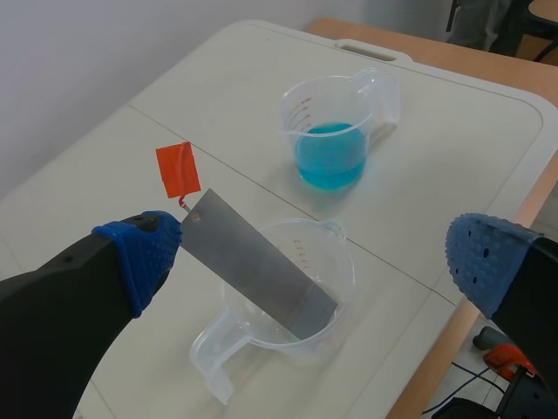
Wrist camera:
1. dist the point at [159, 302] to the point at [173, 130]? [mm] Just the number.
253
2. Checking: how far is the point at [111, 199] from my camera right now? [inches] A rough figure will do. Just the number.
17
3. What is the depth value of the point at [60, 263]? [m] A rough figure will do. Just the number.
0.08
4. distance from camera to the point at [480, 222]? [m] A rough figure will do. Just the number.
0.09
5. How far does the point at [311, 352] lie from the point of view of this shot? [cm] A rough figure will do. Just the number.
28
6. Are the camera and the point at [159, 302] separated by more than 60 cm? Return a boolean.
false
